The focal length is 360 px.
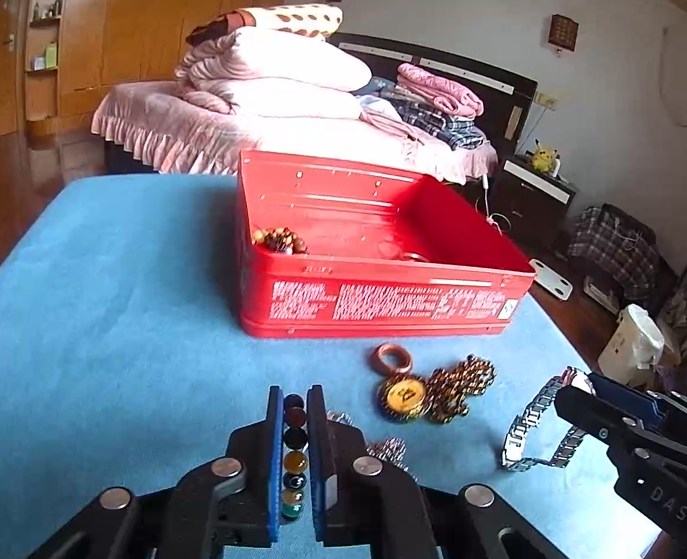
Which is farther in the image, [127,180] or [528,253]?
[528,253]

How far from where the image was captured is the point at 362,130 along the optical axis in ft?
4.325

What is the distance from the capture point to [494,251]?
34.6 centimetres

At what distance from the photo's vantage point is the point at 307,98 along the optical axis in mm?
1196

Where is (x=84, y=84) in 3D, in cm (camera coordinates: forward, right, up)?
(216.7, -211.3, 173.9)

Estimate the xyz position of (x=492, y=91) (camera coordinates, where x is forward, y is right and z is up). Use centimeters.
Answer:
(217.0, 108.6, 132.6)

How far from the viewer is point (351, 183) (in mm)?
438

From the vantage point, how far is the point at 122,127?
4.873 ft

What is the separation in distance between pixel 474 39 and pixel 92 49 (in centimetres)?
303.4

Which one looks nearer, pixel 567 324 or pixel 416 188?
pixel 416 188

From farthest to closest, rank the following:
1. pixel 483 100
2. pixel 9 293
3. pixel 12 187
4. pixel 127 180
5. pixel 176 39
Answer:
pixel 176 39, pixel 483 100, pixel 12 187, pixel 127 180, pixel 9 293

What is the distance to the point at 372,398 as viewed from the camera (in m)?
0.223

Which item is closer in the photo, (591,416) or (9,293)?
(591,416)

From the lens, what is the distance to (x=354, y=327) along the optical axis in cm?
25.8

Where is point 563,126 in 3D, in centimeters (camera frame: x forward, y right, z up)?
(196.7, 151.5, 103.6)

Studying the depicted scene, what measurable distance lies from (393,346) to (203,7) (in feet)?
12.165

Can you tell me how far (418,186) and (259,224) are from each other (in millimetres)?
216

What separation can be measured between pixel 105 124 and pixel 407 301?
2.180 meters

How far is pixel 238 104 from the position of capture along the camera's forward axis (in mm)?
1039

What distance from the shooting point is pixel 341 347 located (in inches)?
9.99

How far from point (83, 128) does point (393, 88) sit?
256.3 cm

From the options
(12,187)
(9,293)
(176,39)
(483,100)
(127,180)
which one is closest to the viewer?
(9,293)

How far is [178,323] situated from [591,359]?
1626 mm
